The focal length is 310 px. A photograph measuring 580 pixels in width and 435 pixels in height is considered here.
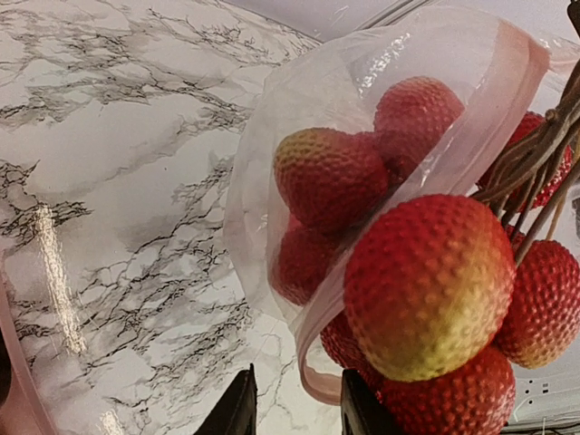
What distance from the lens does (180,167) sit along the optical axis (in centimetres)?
25.9

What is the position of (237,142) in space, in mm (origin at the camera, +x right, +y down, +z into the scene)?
(-63, -87, 320)

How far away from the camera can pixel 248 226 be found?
28.4 centimetres

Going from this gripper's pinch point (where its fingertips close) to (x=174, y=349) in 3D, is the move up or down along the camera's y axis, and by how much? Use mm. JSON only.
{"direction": "down", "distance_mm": 42}

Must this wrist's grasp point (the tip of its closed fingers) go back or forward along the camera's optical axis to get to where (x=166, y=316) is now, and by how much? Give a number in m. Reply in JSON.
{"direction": "forward", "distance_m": 0.117}

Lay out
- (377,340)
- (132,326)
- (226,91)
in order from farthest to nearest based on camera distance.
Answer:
(226,91), (132,326), (377,340)

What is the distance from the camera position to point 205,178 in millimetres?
276

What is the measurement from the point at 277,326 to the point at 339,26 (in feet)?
2.020

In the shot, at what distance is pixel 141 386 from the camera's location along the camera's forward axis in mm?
177

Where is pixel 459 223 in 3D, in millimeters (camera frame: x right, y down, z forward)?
(33, 0, 55)

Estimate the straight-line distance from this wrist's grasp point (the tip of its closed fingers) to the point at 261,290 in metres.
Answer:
0.189

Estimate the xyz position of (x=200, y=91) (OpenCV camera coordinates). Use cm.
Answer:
(-10.3, -14.4, 30.2)

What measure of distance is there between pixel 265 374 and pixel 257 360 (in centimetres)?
1.7

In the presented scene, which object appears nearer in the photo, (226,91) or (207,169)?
(207,169)

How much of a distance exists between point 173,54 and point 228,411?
0.343 metres

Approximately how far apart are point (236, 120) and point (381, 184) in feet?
0.922

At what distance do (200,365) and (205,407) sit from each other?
1.37 inches

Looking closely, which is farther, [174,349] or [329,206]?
[174,349]

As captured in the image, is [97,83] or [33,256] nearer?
[33,256]

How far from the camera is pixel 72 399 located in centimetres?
14.0

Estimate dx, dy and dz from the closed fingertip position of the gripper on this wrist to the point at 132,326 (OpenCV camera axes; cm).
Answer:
(-11.7, 2.0, 9.6)

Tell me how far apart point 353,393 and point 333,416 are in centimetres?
27.6

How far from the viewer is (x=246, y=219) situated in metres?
0.288

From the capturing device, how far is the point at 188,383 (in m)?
0.202

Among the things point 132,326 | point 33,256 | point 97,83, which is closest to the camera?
point 33,256

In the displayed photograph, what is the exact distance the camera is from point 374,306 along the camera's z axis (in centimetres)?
5.7

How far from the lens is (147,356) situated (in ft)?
0.617
